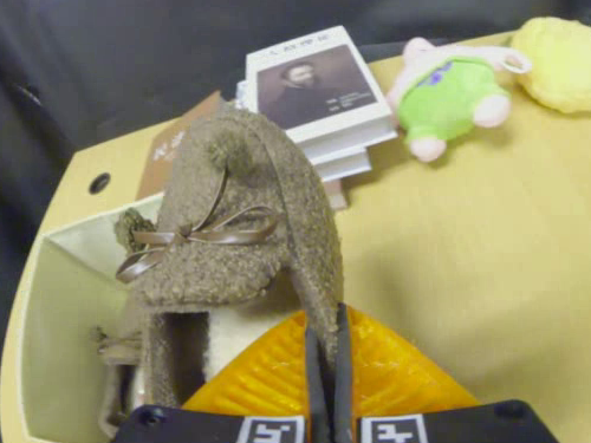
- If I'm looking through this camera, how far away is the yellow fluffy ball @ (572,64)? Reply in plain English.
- Looking through the camera, the yellow fluffy ball @ (572,64) is about 37.1 centimeters away.
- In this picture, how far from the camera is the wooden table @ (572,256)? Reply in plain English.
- The distance between the lens and the wooden table @ (572,256) is 33.7 centimeters.
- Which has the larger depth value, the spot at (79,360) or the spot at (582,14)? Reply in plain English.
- In this photo, of the spot at (79,360) and the spot at (582,14), the more distant one is the spot at (582,14).
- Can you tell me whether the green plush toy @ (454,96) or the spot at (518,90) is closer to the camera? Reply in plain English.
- Of the green plush toy @ (454,96) and the spot at (518,90), nearest the camera position is the green plush toy @ (454,96).
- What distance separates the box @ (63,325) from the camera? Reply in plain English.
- From the viewpoint of this photo, the box @ (63,325) is 35.0 centimeters away.
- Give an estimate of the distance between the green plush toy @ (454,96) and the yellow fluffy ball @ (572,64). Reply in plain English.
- A string stretched from the green plush toy @ (454,96) to the yellow fluffy ball @ (572,64) would measure 19.2 centimeters.
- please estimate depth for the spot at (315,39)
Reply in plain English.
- The spot at (315,39) is at a depth of 54.8 centimeters.
